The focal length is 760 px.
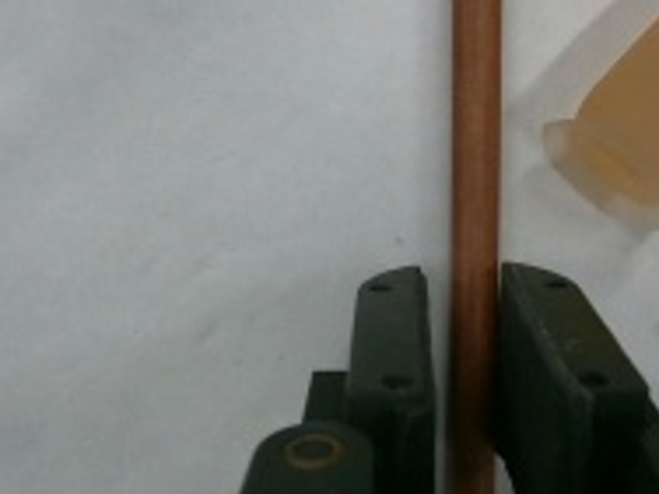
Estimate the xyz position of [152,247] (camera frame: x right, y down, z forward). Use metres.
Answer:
(-0.025, 0.000, 0.113)

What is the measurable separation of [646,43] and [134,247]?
0.254ft

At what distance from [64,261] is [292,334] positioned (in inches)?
1.35

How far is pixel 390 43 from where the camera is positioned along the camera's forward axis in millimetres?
113

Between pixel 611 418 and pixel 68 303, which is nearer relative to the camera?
pixel 611 418

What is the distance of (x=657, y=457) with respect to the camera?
0.06 m

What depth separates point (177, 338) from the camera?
111mm

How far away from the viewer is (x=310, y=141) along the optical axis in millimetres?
112

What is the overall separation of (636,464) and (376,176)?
0.06 m

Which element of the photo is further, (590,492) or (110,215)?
(110,215)

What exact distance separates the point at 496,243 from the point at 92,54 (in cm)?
6.4

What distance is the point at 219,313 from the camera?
11.1cm

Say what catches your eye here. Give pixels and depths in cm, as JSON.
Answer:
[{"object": "chopstick", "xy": [471, 208], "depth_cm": 10.6}]

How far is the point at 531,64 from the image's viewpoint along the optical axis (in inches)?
4.38

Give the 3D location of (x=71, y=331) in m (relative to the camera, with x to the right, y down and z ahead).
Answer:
(-0.037, 0.012, 0.112)

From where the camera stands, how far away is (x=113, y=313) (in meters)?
0.11

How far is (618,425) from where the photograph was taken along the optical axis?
0.07m
